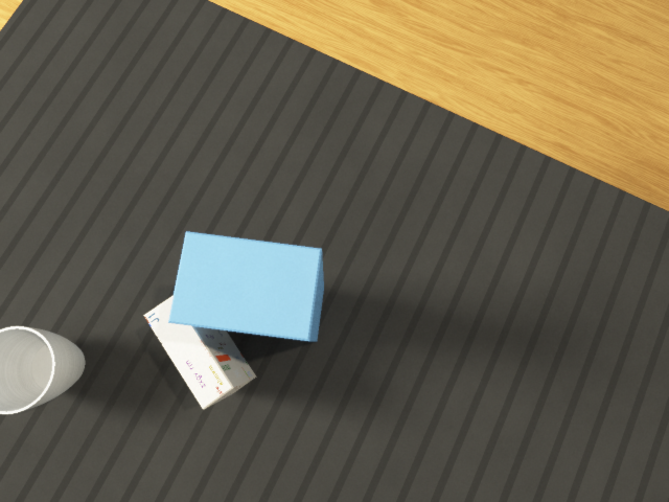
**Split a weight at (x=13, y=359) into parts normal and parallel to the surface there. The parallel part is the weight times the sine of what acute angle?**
~78 deg

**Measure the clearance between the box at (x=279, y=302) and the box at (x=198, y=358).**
~0.5 centimetres

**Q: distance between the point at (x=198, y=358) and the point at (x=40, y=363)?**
~14.1 centimetres

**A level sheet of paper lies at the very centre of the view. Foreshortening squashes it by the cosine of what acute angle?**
~11 deg

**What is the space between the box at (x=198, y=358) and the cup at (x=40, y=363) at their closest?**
~6.3 centimetres

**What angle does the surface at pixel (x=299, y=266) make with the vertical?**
~90 deg

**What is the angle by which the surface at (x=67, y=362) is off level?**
~84 deg

